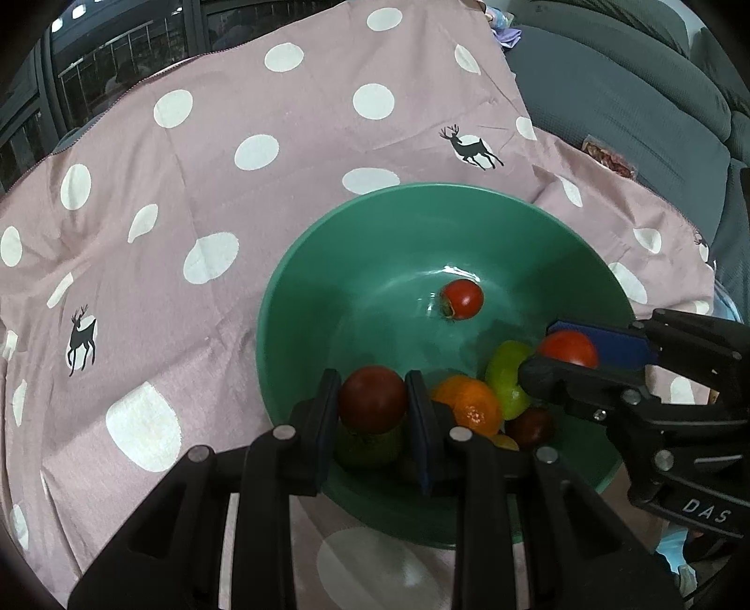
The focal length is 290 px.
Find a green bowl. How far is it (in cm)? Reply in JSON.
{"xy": [281, 291], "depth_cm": 13.8}
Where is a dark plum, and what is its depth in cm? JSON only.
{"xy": [532, 427], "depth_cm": 14.0}
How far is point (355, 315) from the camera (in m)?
0.20
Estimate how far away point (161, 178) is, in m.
0.31
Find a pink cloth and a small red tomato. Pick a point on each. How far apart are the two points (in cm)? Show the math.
Pink cloth: at (211, 164), depth ≈ 33.3 cm
Small red tomato: at (462, 299), depth ≈ 19.4 cm
Gap across the image ≈ 36.3 cm
Depth gap = 33.3 - 19.4 = 13.9 cm
Distance = sqrt(gap across the image^2 + depth gap^2) = sqrt(36.3^2 + 13.9^2) = 38.9 cm
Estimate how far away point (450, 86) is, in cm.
36.4
